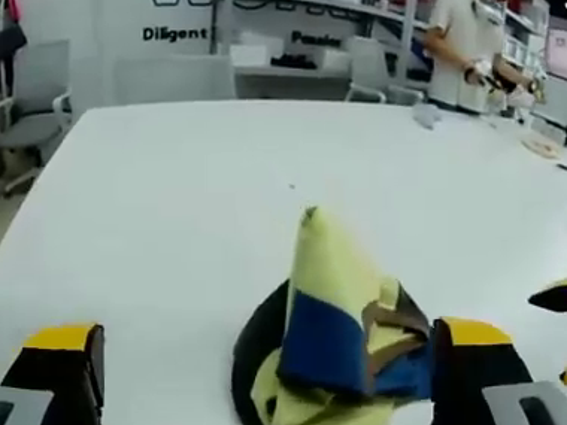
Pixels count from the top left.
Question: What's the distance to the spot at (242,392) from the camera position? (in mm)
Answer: The depth is 229 millimetres.

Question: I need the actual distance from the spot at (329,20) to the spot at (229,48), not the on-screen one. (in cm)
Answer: 131.7 centimetres or so.

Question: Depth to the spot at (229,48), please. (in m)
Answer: Depth: 1.827 metres.

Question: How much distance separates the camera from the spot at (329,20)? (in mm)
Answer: 2567 millimetres, roughly.

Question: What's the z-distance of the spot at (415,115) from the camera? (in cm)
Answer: The camera is 110.4 centimetres from the spot at (415,115).

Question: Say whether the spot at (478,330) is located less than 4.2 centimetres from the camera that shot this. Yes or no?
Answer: No

